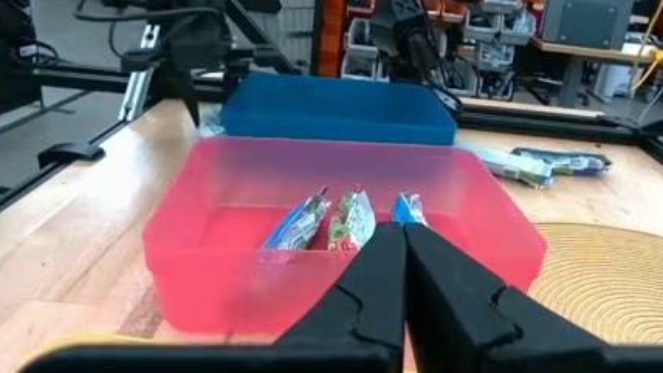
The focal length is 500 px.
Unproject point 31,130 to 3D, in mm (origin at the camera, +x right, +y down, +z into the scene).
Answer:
(-1636, -309, 2782)

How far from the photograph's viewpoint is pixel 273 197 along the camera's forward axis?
0.478 metres

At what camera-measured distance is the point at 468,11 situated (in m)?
2.188

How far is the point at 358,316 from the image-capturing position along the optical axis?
0.065 metres

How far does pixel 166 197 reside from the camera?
34.5 centimetres

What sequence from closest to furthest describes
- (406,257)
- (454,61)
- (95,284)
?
(406,257) → (95,284) → (454,61)

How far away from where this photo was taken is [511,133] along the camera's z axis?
740 mm

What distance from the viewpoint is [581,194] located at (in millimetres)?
565

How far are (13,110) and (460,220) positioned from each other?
3.121 meters

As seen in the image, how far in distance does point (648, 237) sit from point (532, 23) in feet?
6.324

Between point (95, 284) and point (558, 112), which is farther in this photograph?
point (558, 112)

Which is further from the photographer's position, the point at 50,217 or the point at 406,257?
the point at 50,217

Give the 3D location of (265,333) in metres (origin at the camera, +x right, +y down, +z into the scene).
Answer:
(-0.042, 0.094, 0.330)

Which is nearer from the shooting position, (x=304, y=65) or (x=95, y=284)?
(x=95, y=284)

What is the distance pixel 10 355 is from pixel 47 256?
4.18 inches

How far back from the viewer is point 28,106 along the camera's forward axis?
2.987 metres

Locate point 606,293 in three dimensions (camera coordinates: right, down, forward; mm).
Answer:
(219, 85, 392)

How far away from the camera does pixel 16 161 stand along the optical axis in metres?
2.421

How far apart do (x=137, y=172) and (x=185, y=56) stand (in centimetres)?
13.3

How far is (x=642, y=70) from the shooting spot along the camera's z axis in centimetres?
248.4

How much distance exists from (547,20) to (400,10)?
5.807 feet

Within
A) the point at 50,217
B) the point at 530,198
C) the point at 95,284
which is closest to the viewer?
the point at 95,284
